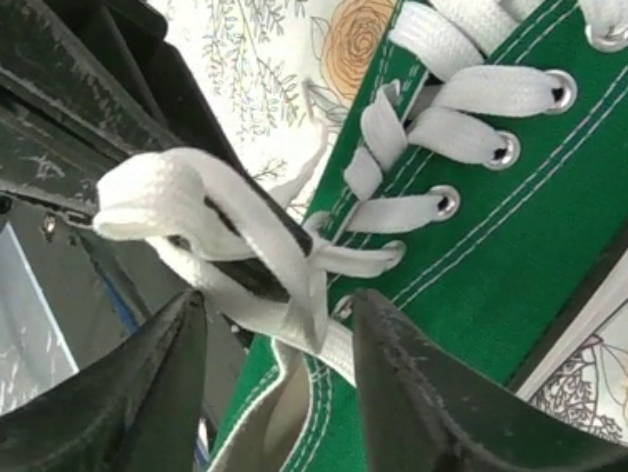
Estimate the distance that separates the surface at column 450, row 314 and the surface at column 27, row 304. Give it in mm.
Answer: 345 millimeters.
How far back from the lens is the surface at column 332, row 341 in mm?
Answer: 169 millimeters.
Work out how far the surface at column 225, row 369 is from the camera's viewpoint. Give it in mm.
Answer: 308 millimeters.
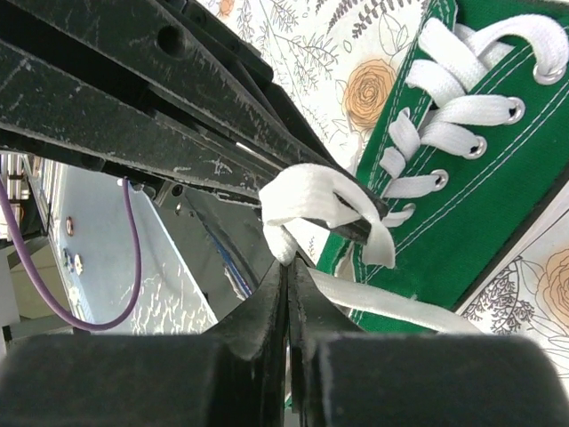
Estimate the distance that separates the surface at column 108, row 168 and the surface at column 502, row 146. Give it in mm.
Answer: 151 millimeters.
How far back from the lens is the surface at column 519, row 302 in mm?
Answer: 175 millimeters.
Work out how far the surface at column 65, row 171 is from the camera's viewpoint. Give it in mm.
Answer: 736 millimeters.
